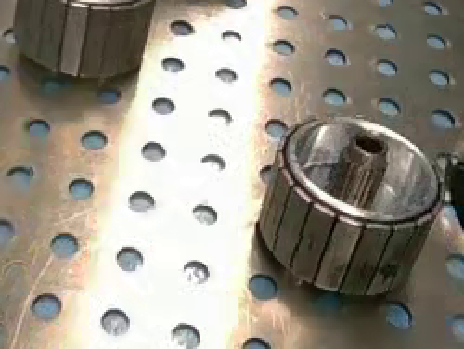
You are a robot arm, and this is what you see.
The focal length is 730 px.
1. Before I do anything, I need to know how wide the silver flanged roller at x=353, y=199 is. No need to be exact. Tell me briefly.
Measured across, the silver flanged roller at x=353, y=199 comes to 32 mm.
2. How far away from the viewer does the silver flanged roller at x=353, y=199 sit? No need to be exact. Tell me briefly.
The z-distance from the camera to the silver flanged roller at x=353, y=199 is 144 mm.
